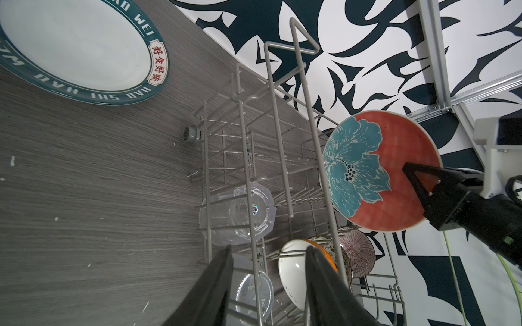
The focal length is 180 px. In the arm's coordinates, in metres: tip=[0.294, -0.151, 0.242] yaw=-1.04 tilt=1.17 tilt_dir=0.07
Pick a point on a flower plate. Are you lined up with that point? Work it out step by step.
Flower plate: at (367, 169)
Going straight down, the gripper lands at: (266, 260)
Error right in the image ≈ 0.313 m
Error up in the image ≈ 0.158 m
Image right, in the arm's axes = (cos(yaw), sin(yaw)) = (cos(-1.04), sin(-1.04)) = (0.506, -0.862)
Image up, in the arm's axes = (-sin(yaw), cos(yaw)) = (0.862, 0.506)
Move = error right × image right + error up × image up = 0.313 × (0.506, -0.862) + 0.158 × (0.862, 0.506) = (0.295, -0.190) m
Goal = tip + move = (0.294, -0.151) + (0.295, -0.190) = (0.589, -0.341) m
Distance to move = √(0.295² + (-0.190)²) = 0.351 m
Lined up (within 0.02 m)? 0.351 ≥ 0.02, so no
